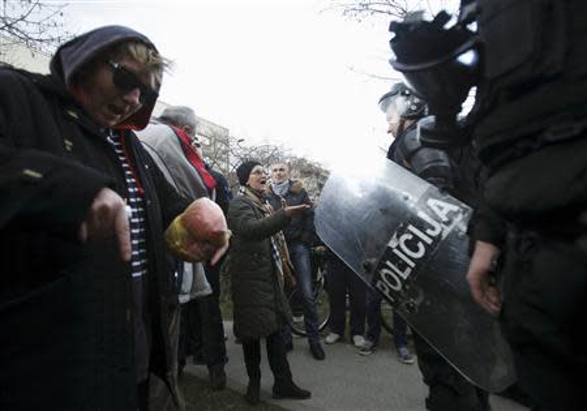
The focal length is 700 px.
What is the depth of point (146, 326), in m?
2.44
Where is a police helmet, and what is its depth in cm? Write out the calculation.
Pixel: (402, 103)
Edges: (381, 98), (425, 111)
Span in the image = sqrt((425 - 381)^2 + (111 - 98)^2) = 46 px
Actual span: about 24.1 cm
Distance from the camera = focal length * actual span / span in the image = 700 * 24.1 / 46 = 366.7 cm
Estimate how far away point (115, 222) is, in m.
2.03
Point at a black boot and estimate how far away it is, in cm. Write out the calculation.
Pixel: (290, 390)
Edges: (273, 388), (311, 394)
Span in the image = sqrt((311 - 273)^2 + (394 - 388)^2) = 38 px
Actual span: about 22.4 cm
Distance from the camera = focal length * actual span / span in the image = 700 * 22.4 / 38 = 412.6 cm
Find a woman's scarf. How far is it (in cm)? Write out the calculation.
Pixel: (275, 240)
Edges: (249, 187), (292, 286)
Span in the image = sqrt((292 - 249)^2 + (286 - 187)^2) = 108 px
Actual span: about 69.8 cm
Distance from the camera = focal length * actual span / span in the image = 700 * 69.8 / 108 = 452.4 cm
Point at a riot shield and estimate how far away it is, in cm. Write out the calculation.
Pixel: (415, 262)
Edges: (347, 168), (506, 385)
Span in the image = sqrt((506 - 347)^2 + (385 - 168)^2) = 269 px
Actual span: about 111.0 cm
Distance from the camera = focal length * actual span / span in the image = 700 * 111.0 / 269 = 288.8 cm
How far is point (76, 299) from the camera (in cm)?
212.8
